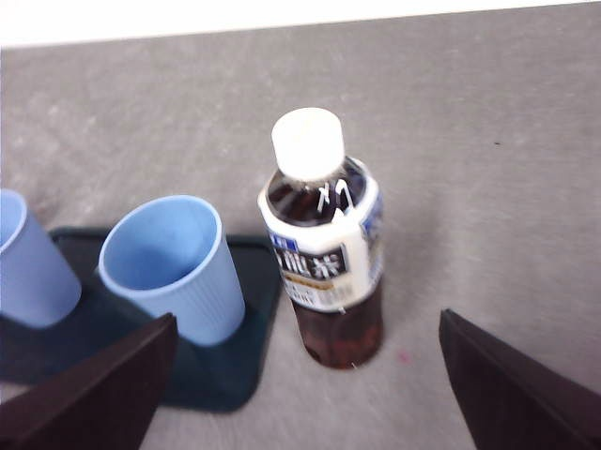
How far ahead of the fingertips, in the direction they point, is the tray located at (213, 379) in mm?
155
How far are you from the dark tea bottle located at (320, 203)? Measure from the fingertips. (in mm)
79
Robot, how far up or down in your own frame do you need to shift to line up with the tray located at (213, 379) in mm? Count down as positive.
+156
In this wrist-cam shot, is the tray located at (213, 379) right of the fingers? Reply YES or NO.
NO
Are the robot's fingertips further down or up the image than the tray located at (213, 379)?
up
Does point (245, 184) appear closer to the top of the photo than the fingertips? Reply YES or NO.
YES
